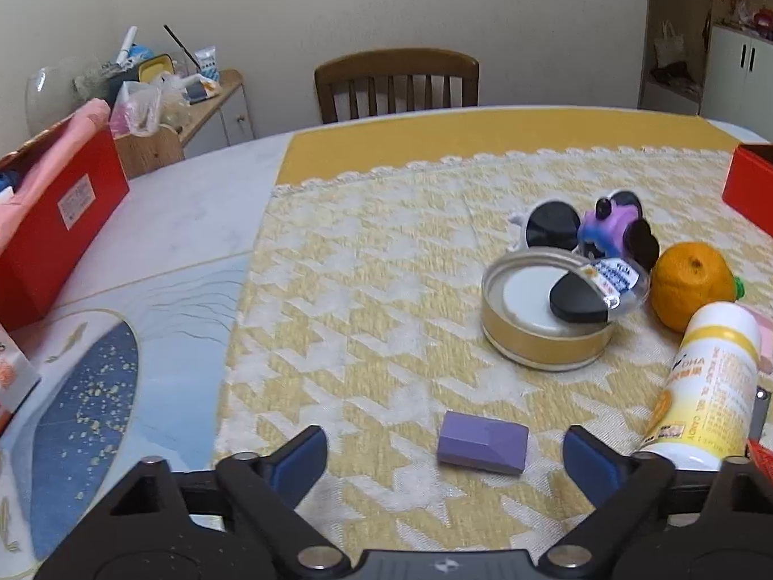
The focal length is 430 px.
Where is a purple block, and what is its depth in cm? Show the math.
Pixel: (476, 442)
Edge pixels: (439, 435), (526, 451)
Size in the image = √((526 - 439)² + (451 - 435)²) = 88 px
Physical size ≈ 3.7 cm
Depth = focal length · physical size / size in the image = 430 · 3.7 / 88 = 18.1 cm
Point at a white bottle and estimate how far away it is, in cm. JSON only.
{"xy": [703, 409], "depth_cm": 14.1}
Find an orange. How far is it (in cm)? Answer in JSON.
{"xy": [691, 276], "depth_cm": 20.2}
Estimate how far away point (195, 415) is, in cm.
20.4
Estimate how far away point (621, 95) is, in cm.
124.6
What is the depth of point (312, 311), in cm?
25.6
